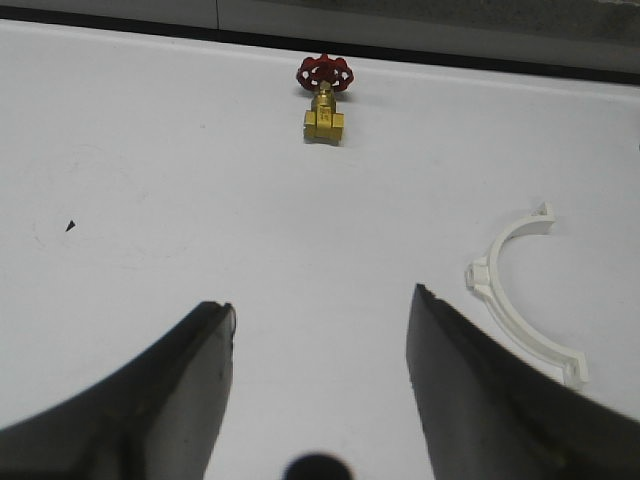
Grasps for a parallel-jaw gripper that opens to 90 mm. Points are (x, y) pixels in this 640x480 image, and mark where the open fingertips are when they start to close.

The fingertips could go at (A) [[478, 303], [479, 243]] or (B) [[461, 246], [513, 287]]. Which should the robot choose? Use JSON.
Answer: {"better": "B", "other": "finger_hits_object"}

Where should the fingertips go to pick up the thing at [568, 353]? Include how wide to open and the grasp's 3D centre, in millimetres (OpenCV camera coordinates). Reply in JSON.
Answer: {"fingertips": [[454, 277], [506, 284]], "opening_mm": 41, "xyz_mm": [122, 48, 376]}

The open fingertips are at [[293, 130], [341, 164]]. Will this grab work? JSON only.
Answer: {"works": false, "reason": "slips"}

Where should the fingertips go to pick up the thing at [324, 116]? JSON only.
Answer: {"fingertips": [[302, 104], [350, 133]]}

